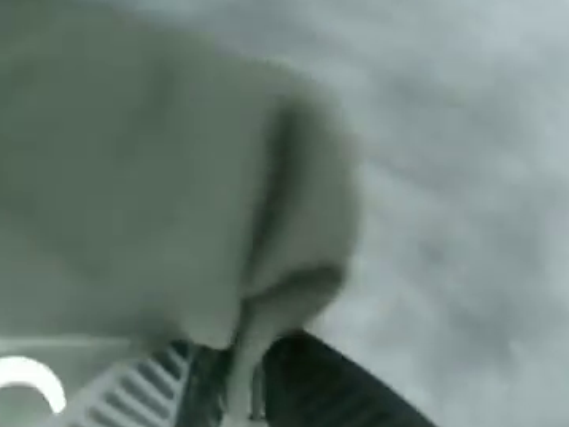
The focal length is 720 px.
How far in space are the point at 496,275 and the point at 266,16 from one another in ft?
0.281

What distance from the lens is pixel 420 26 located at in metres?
0.138

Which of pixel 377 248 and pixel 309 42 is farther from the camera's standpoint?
pixel 377 248

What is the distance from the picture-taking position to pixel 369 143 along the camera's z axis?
15.0 centimetres

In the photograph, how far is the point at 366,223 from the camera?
6.34 inches

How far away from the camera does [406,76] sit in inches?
5.65

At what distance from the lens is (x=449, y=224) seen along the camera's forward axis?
16.4 cm

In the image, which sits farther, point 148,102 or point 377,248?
point 377,248

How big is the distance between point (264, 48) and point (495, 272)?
80mm

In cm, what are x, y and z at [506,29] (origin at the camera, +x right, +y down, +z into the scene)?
(4.3, -3.6, 14.0)

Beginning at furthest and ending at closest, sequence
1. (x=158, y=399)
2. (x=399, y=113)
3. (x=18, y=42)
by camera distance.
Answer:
(x=399, y=113) > (x=18, y=42) > (x=158, y=399)

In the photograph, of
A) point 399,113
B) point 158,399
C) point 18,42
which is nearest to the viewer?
point 158,399

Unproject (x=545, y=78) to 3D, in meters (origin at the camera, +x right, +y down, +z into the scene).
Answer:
(0.054, -0.028, 0.147)

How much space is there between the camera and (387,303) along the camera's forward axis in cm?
17.5

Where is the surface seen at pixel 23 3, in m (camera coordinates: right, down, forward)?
(-0.045, -0.036, 0.123)

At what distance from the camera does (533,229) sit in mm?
168

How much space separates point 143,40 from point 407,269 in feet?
0.266

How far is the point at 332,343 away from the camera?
181 millimetres

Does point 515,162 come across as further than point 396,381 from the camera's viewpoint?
No

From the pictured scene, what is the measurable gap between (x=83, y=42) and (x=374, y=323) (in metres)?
0.096

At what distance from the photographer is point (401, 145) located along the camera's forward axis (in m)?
0.152

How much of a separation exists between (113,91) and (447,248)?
84mm

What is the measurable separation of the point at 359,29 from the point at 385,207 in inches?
1.63
